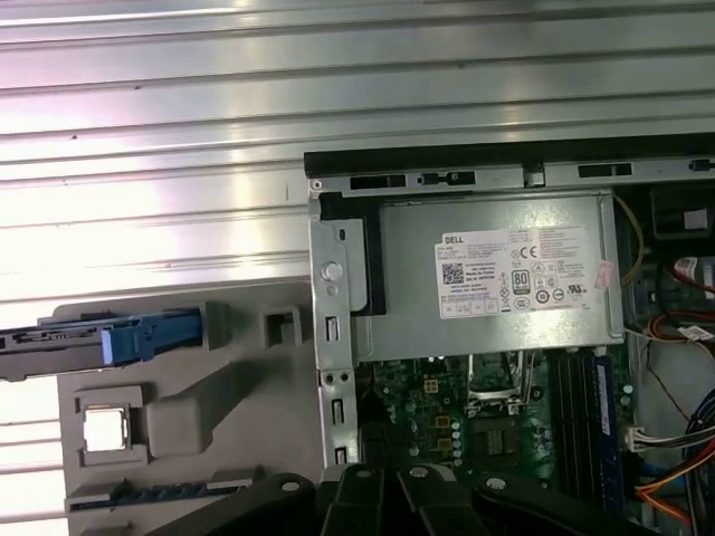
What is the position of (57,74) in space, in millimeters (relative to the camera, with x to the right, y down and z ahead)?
(-260, -174, 384)

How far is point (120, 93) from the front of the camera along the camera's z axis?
384 mm

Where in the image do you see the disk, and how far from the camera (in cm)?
[123, 336], 21.7 cm

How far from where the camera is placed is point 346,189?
212mm

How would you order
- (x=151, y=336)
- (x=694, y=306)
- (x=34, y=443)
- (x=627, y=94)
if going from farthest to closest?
(x=627, y=94) > (x=34, y=443) > (x=694, y=306) > (x=151, y=336)

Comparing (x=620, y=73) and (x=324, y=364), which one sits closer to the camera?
(x=324, y=364)

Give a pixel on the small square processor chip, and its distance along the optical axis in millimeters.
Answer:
(107,430), 349 millimeters

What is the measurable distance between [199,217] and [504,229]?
0.26 m

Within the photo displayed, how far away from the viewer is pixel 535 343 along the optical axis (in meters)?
0.22

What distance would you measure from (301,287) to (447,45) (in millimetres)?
251

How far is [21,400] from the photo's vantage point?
37.0 centimetres

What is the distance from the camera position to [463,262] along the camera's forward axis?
221mm

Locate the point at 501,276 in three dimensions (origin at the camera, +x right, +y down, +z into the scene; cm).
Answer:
(7.3, 0.2, 22.2)

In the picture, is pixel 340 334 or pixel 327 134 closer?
pixel 340 334

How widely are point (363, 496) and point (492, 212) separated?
6.35 inches

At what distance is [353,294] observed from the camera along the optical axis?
20.8 cm

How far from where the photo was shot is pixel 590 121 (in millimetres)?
392

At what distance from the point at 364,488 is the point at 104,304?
0.34 m

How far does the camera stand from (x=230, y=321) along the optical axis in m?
0.37
